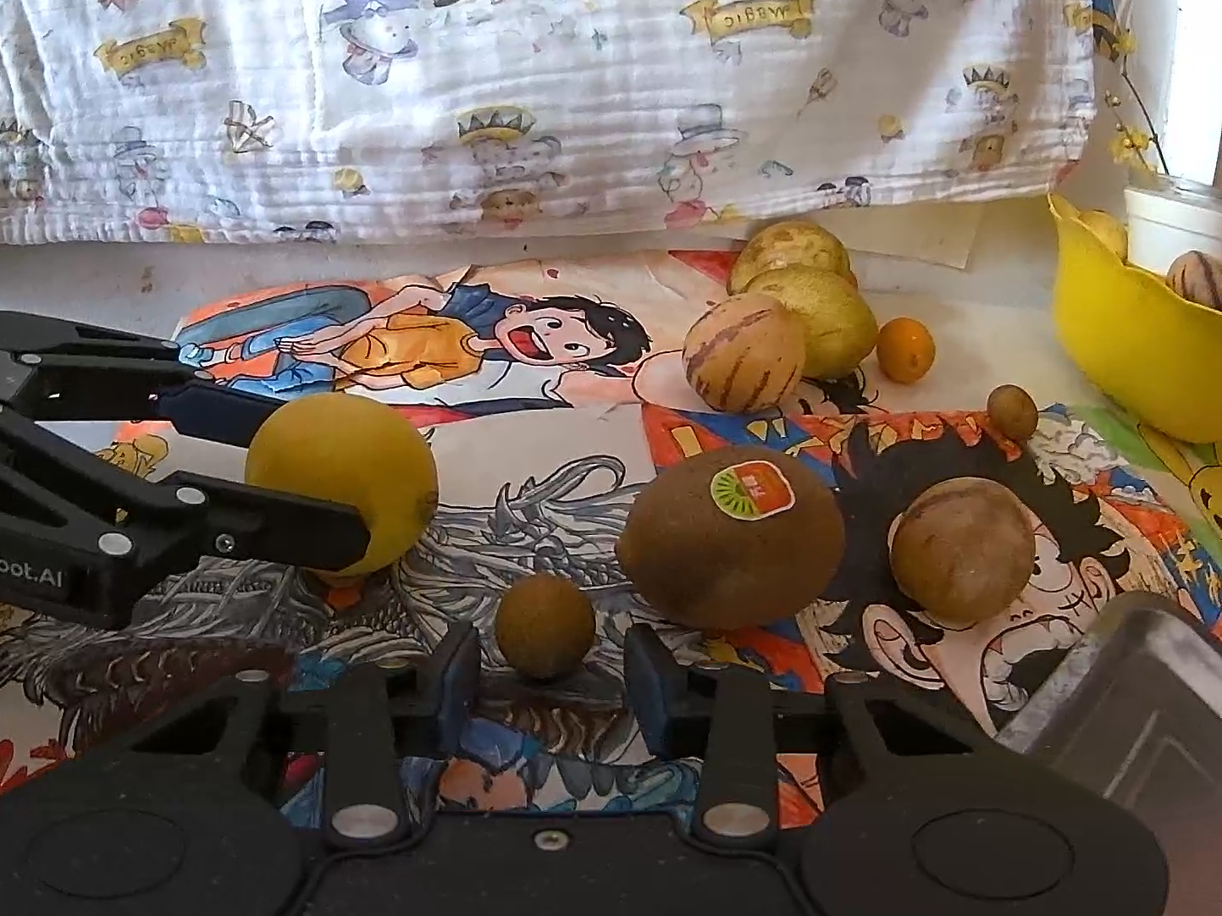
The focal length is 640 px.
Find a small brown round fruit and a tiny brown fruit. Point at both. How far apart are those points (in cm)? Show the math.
Small brown round fruit: pixel (545, 625), depth ≈ 15.9 cm
Tiny brown fruit: pixel (1013, 411), depth ≈ 24.8 cm
Gap in the image plane ≈ 23.7 cm
Depth gap = 24.8 - 15.9 = 8.9 cm
Distance = sqrt(gap in the image plane^2 + depth gap^2) = sqrt(23.7^2 + 8.9^2) = 25.3 cm
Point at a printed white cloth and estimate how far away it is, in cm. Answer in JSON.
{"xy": [461, 56], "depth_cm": 24.4}
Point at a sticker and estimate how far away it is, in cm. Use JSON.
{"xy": [752, 491], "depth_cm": 15.5}
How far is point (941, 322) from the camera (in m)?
0.356
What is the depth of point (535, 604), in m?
0.162
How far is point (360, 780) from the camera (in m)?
0.063
